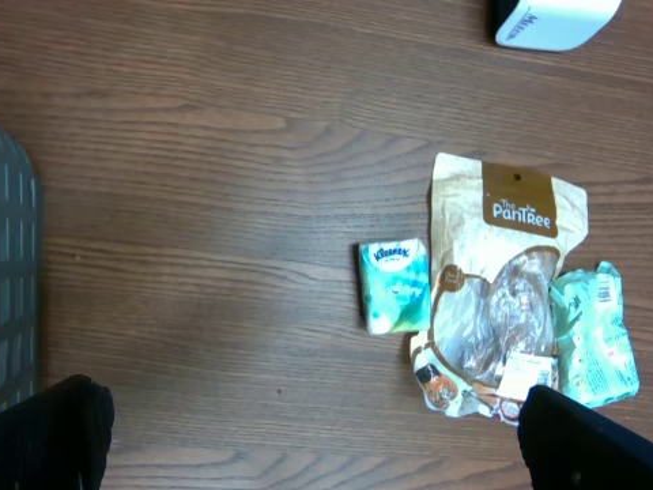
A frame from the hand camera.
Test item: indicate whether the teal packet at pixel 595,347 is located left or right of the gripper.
right

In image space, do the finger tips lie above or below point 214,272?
below

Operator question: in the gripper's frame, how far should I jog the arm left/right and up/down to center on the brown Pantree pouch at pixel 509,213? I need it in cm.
right 17.2 centimeters, down 7.0 centimeters

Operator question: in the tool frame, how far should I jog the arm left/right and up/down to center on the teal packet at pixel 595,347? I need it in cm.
right 25.4 centimeters, down 18.2 centimeters

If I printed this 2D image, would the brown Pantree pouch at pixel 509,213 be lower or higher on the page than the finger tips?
higher

